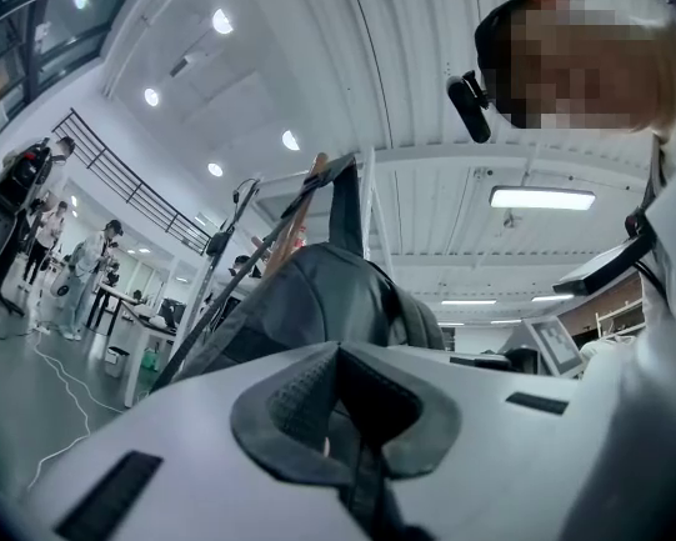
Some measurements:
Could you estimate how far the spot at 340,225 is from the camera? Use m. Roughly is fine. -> about 0.35 meters
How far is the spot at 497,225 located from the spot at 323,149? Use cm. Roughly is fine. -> about 236 centimeters
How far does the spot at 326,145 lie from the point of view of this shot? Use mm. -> about 1265 millimeters
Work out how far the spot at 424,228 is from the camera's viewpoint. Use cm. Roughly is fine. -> about 240 centimeters
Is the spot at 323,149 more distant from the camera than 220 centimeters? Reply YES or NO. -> NO
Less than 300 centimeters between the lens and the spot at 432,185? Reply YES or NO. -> YES
